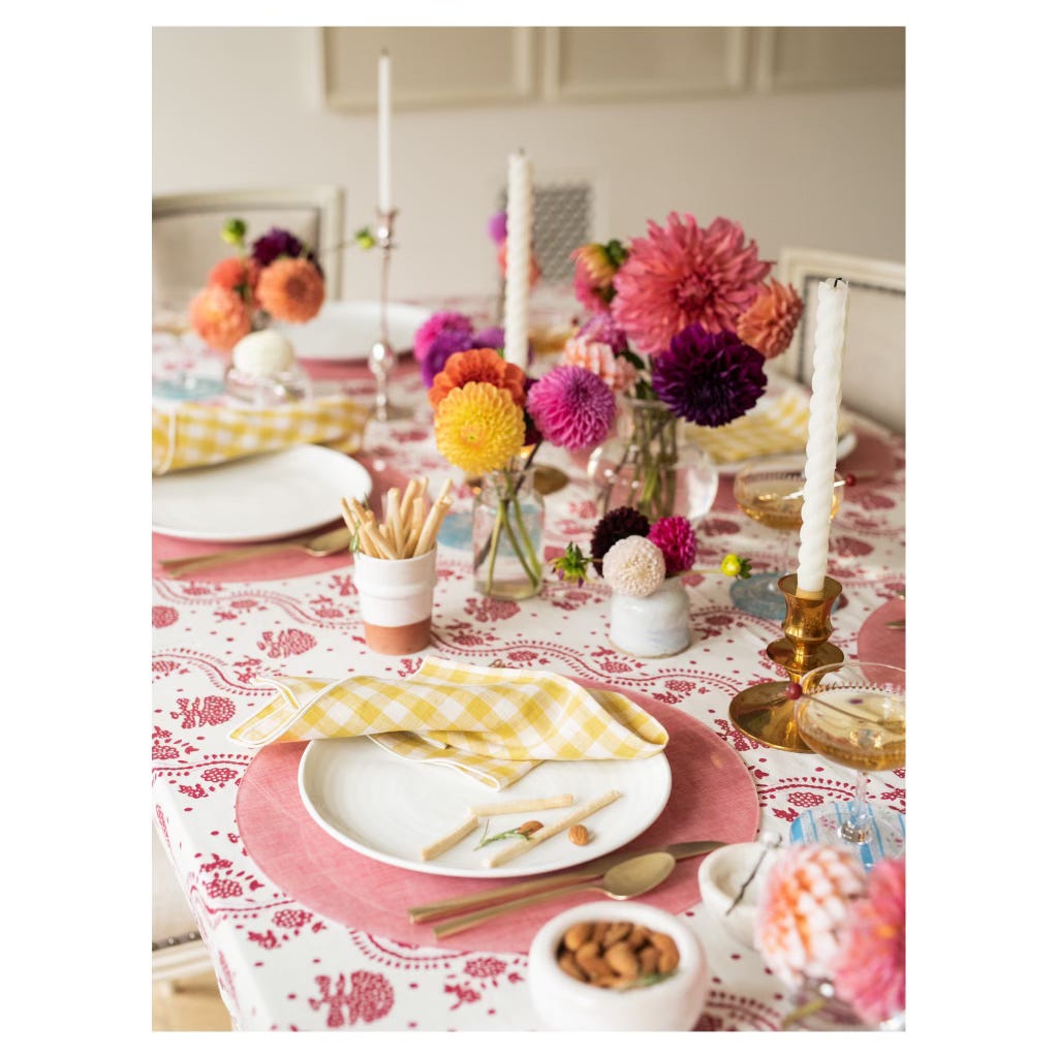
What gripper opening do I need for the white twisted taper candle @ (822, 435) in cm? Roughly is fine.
The real-world width of the white twisted taper candle @ (822, 435) is close to 2 cm.
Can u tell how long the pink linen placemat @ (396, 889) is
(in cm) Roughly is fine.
Based on the photo, the length of the pink linen placemat @ (396, 889) is estimated at 36 cm.
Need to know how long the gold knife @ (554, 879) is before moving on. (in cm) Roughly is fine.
Along its longest axis, the gold knife @ (554, 879) measures 23 cm.
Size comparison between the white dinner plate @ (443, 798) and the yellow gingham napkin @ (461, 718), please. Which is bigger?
Going by longest dimension, the larger of the white dinner plate @ (443, 798) and the yellow gingham napkin @ (461, 718) is the yellow gingham napkin.
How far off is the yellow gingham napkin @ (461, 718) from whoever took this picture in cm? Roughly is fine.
The yellow gingham napkin @ (461, 718) is at a depth of 152 cm.
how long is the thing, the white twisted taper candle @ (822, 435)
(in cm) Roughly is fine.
The estimate for the length of the white twisted taper candle @ (822, 435) is 24 cm.
